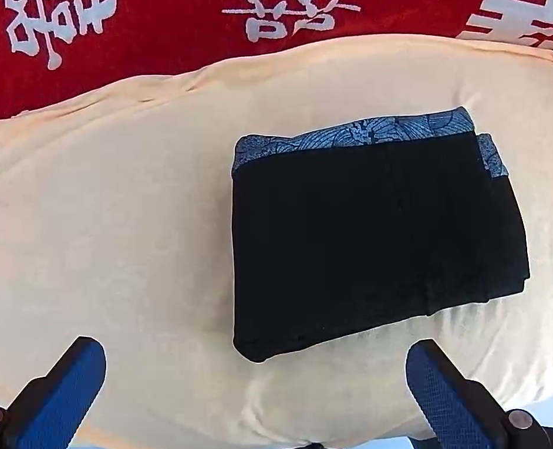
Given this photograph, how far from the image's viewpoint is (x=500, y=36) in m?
0.468

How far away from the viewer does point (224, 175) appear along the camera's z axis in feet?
1.439

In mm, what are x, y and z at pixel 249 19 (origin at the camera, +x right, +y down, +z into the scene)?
(-33, -285, 446)

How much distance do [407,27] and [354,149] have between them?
0.921 feet

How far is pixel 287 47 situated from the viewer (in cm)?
48.6

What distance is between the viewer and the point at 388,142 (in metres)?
0.347

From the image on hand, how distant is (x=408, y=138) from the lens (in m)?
0.347

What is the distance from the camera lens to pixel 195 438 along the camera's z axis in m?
0.365

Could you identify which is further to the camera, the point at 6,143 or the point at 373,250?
the point at 6,143

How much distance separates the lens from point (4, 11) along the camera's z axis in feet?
1.143

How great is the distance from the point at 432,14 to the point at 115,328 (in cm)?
61.6

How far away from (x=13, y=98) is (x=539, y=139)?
844 millimetres

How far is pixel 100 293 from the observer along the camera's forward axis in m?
0.391

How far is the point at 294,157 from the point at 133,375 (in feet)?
0.980

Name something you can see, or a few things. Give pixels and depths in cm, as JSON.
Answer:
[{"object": "cream cushion", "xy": [109, 235], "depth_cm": 41.4}, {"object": "black pants", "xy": [373, 235], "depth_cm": 32.4}]

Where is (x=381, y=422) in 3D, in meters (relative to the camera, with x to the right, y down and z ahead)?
(0.122, 0.222, 0.355)
